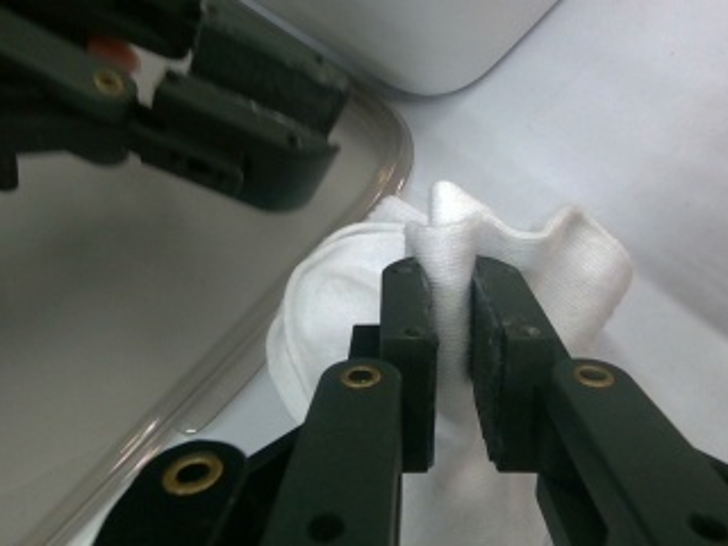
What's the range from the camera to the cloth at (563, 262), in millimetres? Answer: I'd estimate 99mm.
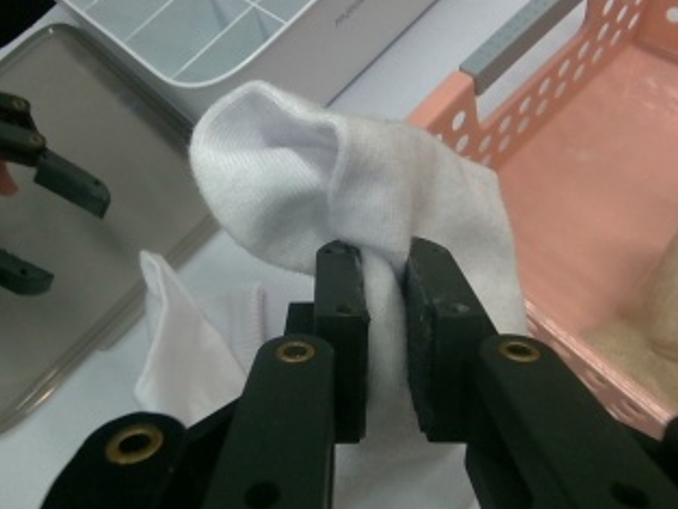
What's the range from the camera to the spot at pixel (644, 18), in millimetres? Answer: I'd estimate 264mm.
